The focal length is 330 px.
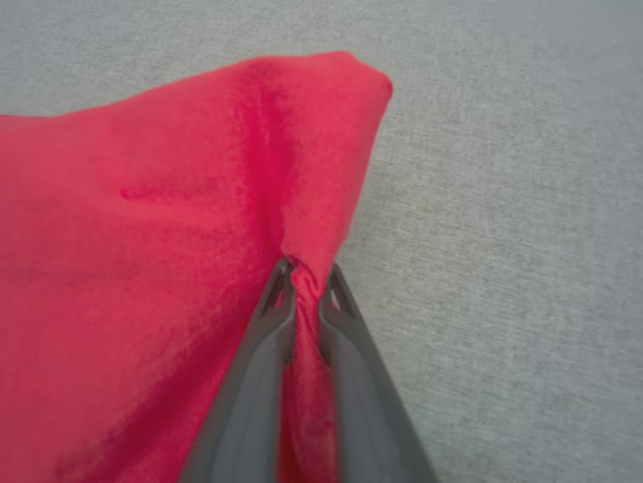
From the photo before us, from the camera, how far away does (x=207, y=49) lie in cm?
18.3

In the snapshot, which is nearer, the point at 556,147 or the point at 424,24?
the point at 556,147

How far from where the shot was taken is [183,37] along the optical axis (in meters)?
0.188

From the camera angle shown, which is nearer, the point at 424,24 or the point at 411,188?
the point at 411,188

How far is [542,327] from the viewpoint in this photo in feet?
0.435

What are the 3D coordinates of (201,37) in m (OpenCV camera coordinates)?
(-0.071, -0.120, 0.188)

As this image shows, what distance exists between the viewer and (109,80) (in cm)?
17.1

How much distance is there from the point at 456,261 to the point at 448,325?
2.6cm

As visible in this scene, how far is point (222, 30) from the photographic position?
7.54 inches

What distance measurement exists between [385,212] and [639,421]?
119 millimetres

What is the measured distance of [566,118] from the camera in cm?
17.8

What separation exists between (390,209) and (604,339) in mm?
95

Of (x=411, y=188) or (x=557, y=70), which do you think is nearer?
(x=411, y=188)

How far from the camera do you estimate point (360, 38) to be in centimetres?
19.3

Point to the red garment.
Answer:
(67, 268)

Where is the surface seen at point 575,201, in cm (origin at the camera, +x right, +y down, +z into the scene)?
(11.4, -1.8, 15.6)

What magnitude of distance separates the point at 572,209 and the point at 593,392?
7.6 centimetres

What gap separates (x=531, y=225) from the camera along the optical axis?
0.149 m
